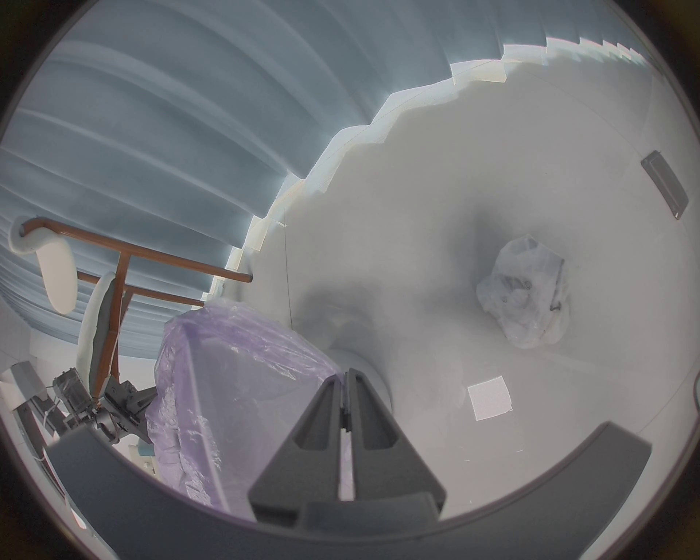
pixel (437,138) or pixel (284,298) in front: pixel (437,138)
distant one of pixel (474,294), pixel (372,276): pixel (372,276)
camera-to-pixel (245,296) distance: 59 centimetres
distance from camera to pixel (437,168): 29 centimetres
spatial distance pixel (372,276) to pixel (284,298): 25 centimetres
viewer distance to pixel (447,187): 27 centimetres
